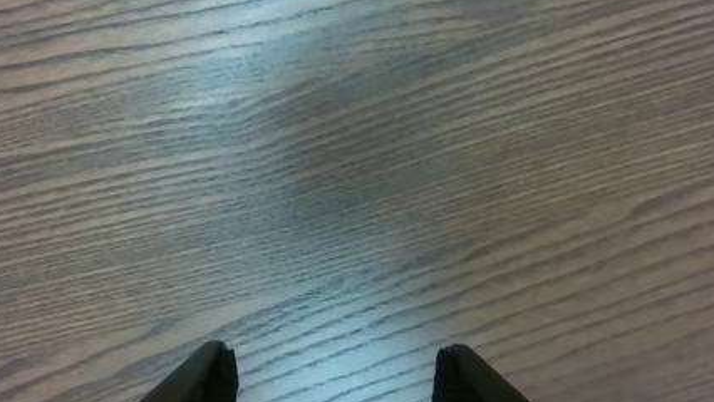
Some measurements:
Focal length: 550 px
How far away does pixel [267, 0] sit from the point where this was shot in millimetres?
Roughly 223 mm from the viewpoint.
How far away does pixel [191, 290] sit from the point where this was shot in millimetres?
Roughly 253 mm from the viewpoint.
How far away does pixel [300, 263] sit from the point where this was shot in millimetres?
Roughly 254 mm from the viewpoint.
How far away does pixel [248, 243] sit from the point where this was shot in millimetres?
Roughly 249 mm from the viewpoint.
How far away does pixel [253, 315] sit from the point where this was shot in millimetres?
Roughly 259 mm from the viewpoint.
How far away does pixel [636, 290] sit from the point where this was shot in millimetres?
Roughly 271 mm from the viewpoint.
